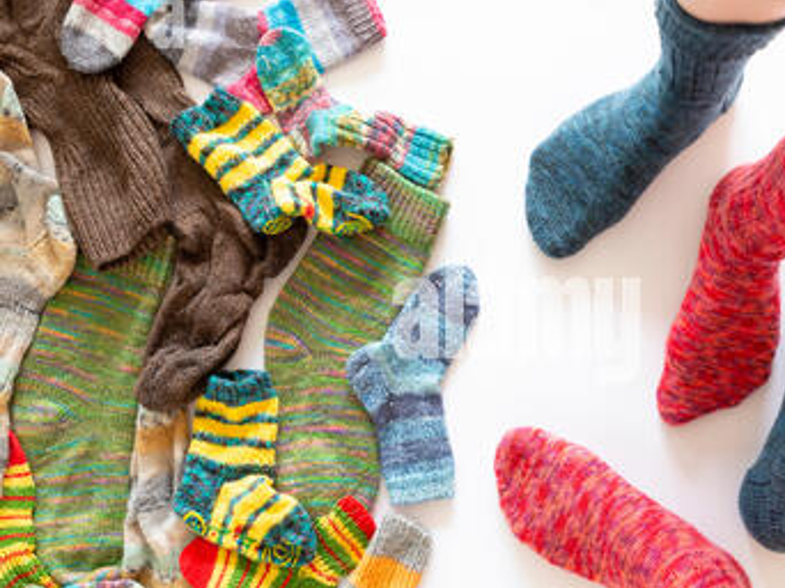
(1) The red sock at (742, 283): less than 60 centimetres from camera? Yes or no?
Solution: No
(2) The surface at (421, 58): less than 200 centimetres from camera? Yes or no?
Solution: Yes
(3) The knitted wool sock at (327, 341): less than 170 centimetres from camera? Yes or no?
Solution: Yes
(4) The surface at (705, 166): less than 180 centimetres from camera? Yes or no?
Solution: Yes
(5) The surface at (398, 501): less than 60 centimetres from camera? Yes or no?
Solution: No
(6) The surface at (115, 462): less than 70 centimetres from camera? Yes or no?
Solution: No
